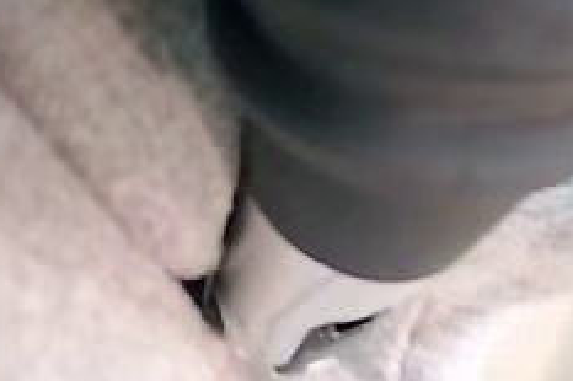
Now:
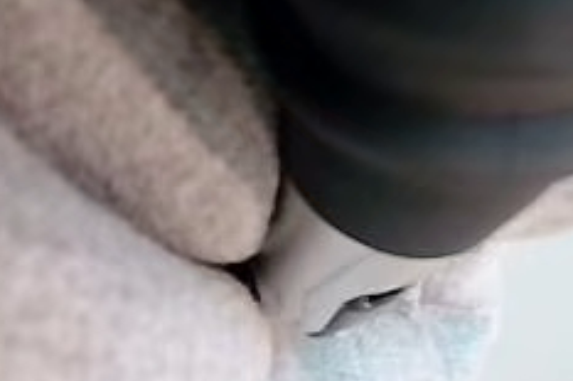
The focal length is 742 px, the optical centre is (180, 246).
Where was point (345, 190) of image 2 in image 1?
on the gripper
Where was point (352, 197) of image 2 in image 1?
on the gripper
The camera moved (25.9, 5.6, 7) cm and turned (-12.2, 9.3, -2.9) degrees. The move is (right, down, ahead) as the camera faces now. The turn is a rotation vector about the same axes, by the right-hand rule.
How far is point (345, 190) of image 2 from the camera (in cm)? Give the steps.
Same point in image 1: it moves with the camera, so can't triangulate
Depth ≈ 6.9 cm
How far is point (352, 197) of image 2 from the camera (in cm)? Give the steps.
Same point in image 1: it moves with the camera, so can't triangulate
Depth ≈ 6.9 cm
